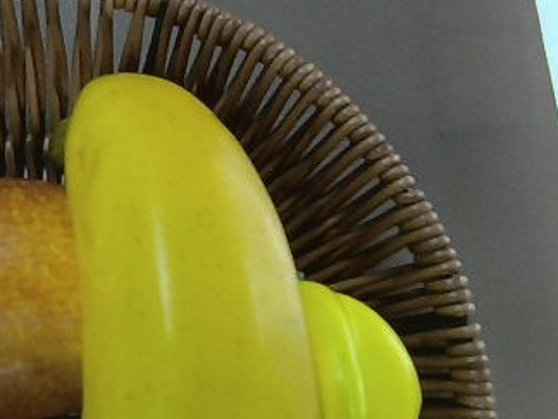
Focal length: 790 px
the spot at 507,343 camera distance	24.6 centimeters
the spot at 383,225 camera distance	21.0 centimeters
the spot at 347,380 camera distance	15.2 centimeters
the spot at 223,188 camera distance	14.5 centimeters
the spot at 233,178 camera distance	14.9 centimeters
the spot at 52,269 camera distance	17.2 centimeters
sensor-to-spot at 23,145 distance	22.8 centimeters
